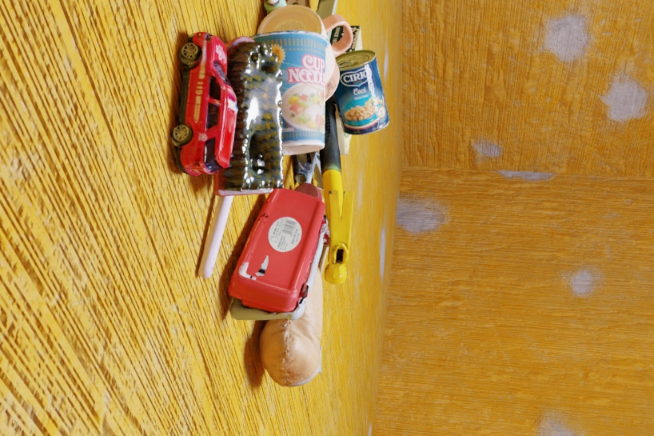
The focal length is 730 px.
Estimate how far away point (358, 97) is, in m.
1.065
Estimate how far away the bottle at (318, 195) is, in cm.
112.6
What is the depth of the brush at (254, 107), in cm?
67.6
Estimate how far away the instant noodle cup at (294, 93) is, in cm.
73.6
